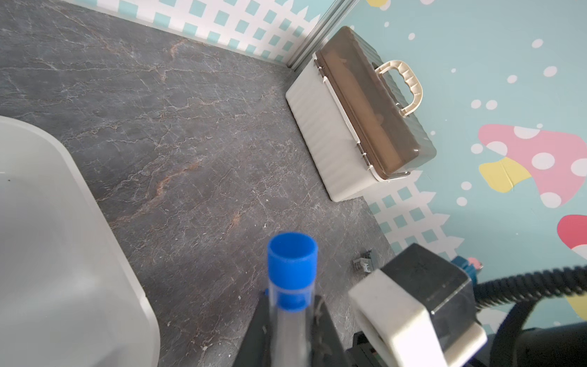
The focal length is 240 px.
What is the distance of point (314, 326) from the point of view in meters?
0.077

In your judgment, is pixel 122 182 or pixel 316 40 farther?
pixel 316 40

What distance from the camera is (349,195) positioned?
1.722 ft

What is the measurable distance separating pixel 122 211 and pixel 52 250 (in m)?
0.065

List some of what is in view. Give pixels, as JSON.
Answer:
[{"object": "clear test tube", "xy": [289, 300]}]

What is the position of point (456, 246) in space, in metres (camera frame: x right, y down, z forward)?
(0.403, 0.145, 0.594)

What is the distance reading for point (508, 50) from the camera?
477mm

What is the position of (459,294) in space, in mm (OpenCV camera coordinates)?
(69, 43, 100)

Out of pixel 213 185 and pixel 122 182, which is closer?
pixel 122 182

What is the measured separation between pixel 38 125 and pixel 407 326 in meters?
0.370

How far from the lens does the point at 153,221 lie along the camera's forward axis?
0.928 feet

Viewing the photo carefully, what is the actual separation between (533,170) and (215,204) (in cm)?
62.0

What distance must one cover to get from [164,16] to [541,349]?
25.70 inches

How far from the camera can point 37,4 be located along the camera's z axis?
0.299 meters

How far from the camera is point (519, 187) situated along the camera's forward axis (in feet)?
1.651

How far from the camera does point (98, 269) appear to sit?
211mm

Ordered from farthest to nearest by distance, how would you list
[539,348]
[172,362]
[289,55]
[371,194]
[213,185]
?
[289,55], [371,194], [213,185], [172,362], [539,348]

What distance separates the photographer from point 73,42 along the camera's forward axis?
0.310 metres
